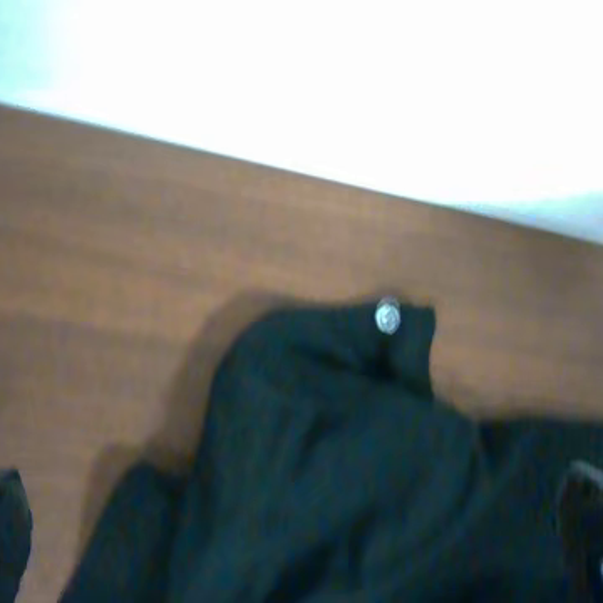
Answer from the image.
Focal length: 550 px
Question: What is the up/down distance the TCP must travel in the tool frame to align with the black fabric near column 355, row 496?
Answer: Down 189 mm

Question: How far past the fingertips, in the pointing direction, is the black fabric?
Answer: 184 mm

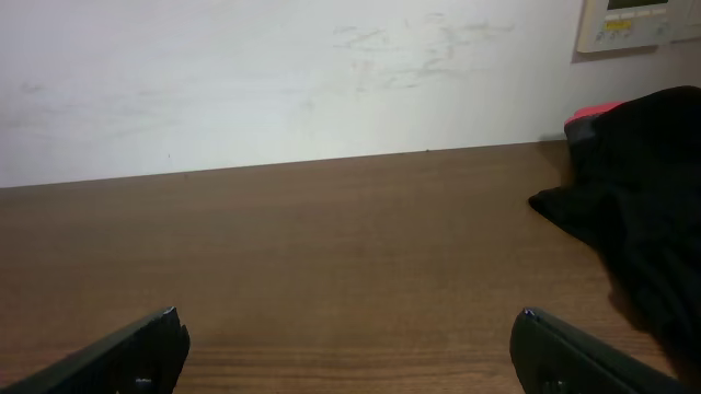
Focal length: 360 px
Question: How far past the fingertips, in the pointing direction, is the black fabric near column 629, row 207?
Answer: 240 mm

